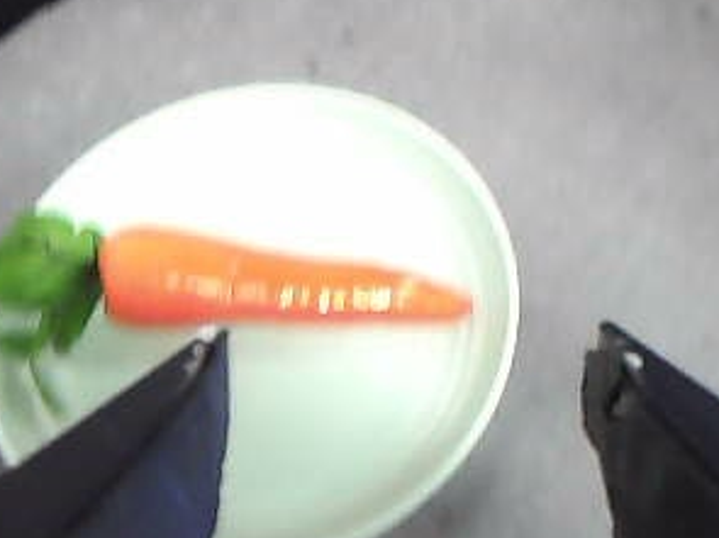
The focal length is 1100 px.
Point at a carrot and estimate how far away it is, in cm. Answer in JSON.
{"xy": [162, 273], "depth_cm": 42.6}
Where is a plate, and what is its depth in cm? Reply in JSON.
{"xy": [352, 417], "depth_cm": 41.1}
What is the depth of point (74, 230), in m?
0.437
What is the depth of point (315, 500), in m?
0.393
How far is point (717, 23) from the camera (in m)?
0.511
